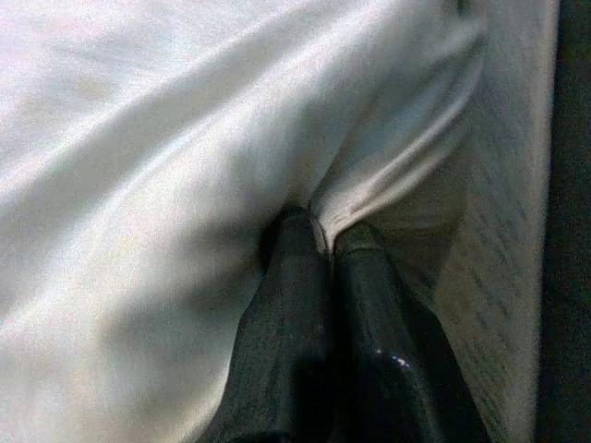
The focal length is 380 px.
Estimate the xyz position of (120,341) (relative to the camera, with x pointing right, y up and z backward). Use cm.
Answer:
(-3.3, -2.3, -6.8)

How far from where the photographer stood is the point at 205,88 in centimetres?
9.2

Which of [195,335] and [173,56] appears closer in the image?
[195,335]

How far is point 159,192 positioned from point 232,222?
0.017 m

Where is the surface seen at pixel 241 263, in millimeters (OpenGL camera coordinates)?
(-12, -10, -80)

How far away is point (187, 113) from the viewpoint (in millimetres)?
90

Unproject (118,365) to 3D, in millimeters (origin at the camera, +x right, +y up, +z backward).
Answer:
(-33, -27, -67)

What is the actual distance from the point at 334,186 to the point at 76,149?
63 millimetres

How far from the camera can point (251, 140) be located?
0.269 ft

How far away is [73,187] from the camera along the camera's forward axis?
89 mm

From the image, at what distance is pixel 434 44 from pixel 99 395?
11.2 centimetres

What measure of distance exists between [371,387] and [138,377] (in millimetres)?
41

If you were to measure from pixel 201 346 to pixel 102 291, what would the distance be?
23mm

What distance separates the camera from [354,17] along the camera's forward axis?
0.298ft

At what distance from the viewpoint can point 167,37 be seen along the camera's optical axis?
3.78 inches

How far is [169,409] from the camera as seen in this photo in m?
0.067

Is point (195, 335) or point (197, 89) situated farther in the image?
point (197, 89)

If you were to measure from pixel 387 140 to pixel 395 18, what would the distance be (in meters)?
0.030

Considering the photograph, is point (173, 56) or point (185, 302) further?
point (173, 56)

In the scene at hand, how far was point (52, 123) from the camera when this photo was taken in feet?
0.302

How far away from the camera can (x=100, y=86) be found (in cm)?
9.4
